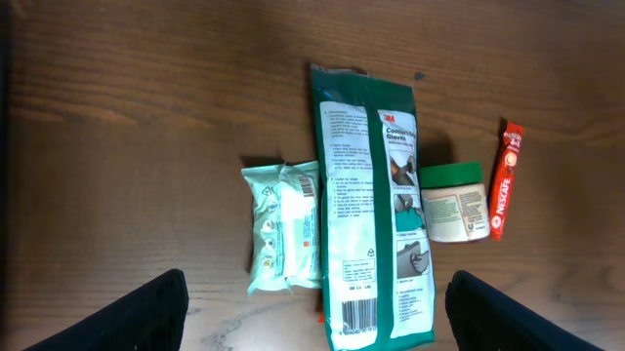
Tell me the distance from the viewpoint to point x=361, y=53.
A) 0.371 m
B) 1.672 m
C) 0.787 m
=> A
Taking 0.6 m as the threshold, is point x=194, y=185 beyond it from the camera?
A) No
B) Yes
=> A
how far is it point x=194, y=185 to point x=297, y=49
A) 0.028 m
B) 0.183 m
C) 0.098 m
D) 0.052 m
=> B
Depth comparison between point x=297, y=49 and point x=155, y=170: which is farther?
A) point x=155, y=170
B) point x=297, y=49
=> B
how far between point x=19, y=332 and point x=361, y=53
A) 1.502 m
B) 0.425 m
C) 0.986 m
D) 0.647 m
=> B
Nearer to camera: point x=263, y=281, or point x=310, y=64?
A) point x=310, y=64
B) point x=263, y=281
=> B
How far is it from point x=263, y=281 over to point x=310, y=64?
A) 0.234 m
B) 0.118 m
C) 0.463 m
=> A
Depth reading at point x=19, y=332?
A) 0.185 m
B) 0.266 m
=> B
